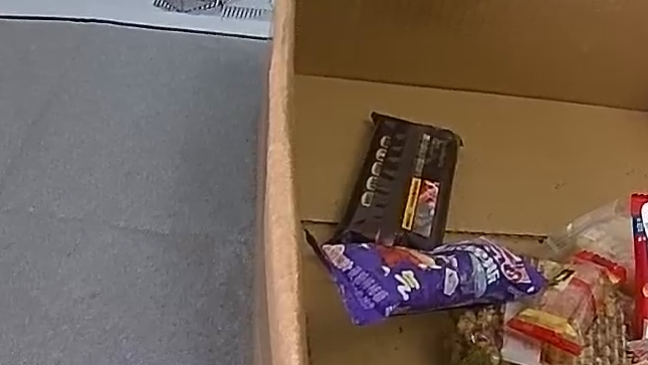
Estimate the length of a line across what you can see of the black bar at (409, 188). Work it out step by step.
True size ~ 4.7 cm
Opposite edges: (357, 176), (450, 198)
Size in pixels = sqrt((450 - 357)**2 + (198 - 176)**2) = 96 px
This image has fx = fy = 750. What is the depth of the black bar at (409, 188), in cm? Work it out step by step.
Distance from the camera = focal length * true size / size in pixels = 750 * 4.7 / 96 = 36.7 cm
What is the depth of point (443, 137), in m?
0.404
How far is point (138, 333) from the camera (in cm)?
32.4
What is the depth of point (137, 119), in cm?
43.1
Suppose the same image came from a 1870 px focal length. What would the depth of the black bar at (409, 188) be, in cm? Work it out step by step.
Distance from the camera = focal length * true size / size in pixels = 1870 * 4.7 / 96 = 91.6 cm
